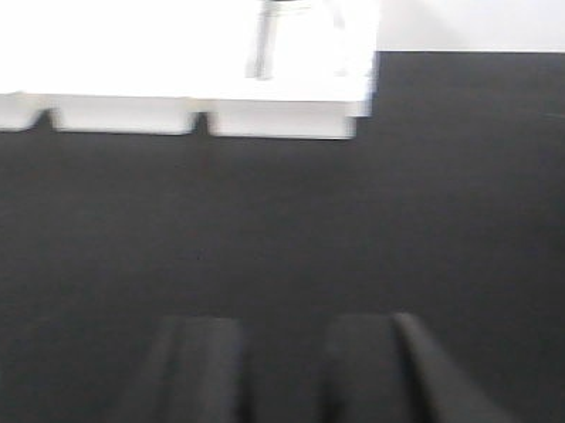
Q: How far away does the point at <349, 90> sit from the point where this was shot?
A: Roughly 23.7 inches.
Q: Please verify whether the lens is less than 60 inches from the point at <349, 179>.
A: yes
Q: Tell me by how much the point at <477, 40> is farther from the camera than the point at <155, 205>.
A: Approximately 8.2 inches.
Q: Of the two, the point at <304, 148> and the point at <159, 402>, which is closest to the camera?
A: The point at <159, 402> sits closer.
